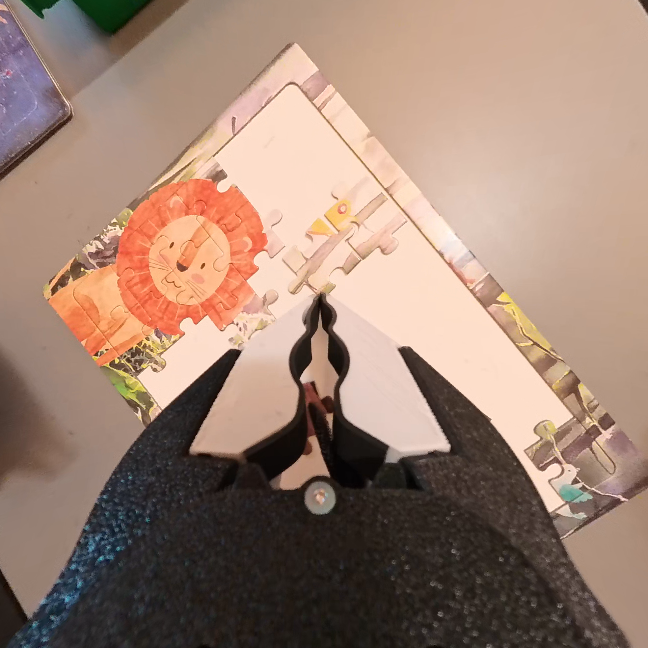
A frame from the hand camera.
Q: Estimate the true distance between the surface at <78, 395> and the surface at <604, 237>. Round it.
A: 13 inches
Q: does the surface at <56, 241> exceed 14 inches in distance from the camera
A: No
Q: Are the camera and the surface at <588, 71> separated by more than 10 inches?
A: No
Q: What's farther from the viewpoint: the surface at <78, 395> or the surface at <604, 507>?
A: The surface at <78, 395>
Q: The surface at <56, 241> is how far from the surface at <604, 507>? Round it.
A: 14 inches
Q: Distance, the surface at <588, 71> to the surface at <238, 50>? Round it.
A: 7 inches
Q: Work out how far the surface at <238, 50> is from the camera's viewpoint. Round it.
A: 6 inches
